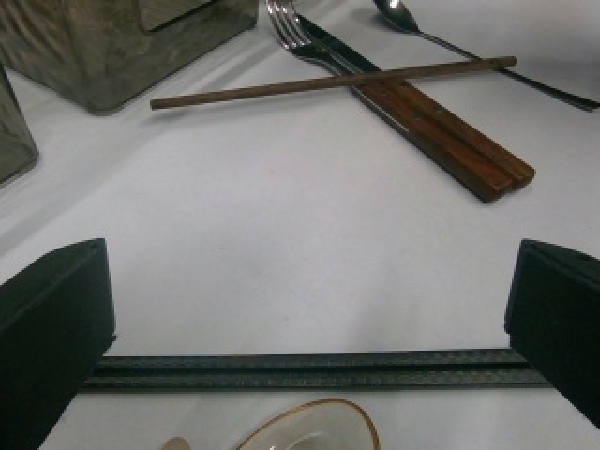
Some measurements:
Operator: Can you tell how far the black chopsticks @ 315,370 is from the camera?
Robot: approx. 13.6 centimeters
Operator: Determine whether the wood-handled fork @ 398,89 is positioned at a distance of less than 40 centimeters from the camera.
Robot: yes
Operator: Which is the more distant of the spot at pixel 336,60 and the spot at pixel 203,351?
Robot: the spot at pixel 336,60
Operator: For this image, determine the depth of the spot at pixel 597,368.
Robot: approx. 6.7 centimeters
Operator: depth of the spot at pixel 458,342
Robot: approx. 15.3 centimeters
